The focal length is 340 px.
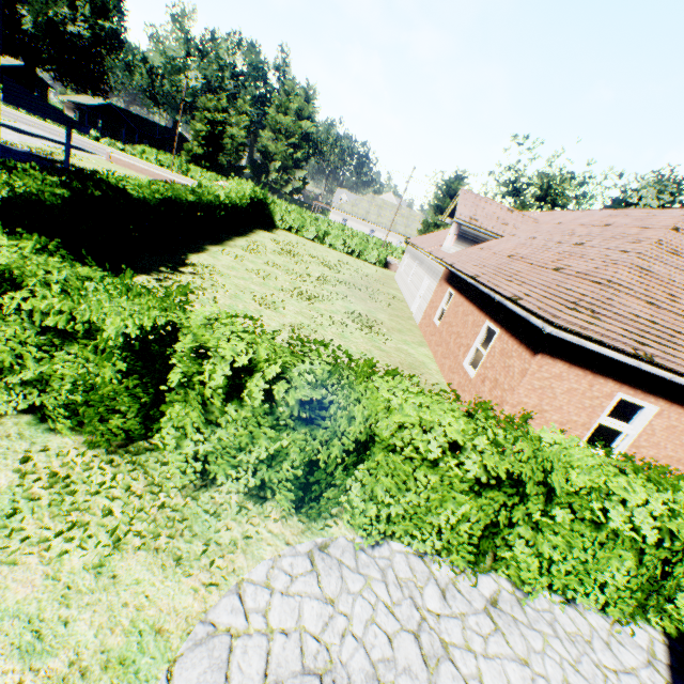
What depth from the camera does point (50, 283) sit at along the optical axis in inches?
156

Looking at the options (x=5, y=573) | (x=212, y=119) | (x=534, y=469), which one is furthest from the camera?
(x=212, y=119)

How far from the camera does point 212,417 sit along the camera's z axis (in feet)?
14.4

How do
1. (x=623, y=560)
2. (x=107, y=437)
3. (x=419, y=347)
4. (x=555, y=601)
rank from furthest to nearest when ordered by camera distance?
1. (x=419, y=347)
2. (x=555, y=601)
3. (x=623, y=560)
4. (x=107, y=437)

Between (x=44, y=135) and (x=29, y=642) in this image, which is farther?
(x=44, y=135)

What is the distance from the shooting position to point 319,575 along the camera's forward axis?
13.8 ft

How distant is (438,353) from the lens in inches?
530

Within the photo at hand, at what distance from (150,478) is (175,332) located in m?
1.97

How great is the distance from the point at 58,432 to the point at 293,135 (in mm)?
84096

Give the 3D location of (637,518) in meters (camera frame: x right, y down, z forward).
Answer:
(3.67, 2.20, 4.25)

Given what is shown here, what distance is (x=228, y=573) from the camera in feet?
12.7

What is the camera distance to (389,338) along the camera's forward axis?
46.3ft

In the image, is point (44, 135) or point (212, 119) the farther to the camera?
point (212, 119)

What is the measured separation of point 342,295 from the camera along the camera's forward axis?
17828 mm

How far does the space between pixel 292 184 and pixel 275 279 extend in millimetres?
70765

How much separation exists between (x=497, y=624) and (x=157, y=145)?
78230 millimetres

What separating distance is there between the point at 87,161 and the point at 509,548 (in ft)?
124

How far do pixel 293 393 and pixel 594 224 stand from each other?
14764 mm

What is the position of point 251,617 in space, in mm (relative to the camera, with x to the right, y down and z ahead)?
(-938, 2859, 3553)

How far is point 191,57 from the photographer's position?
248 feet

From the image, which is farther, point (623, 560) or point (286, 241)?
point (286, 241)

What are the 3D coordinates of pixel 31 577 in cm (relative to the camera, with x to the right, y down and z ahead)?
(-292, 222, 322)

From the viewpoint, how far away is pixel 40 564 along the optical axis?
3324 millimetres
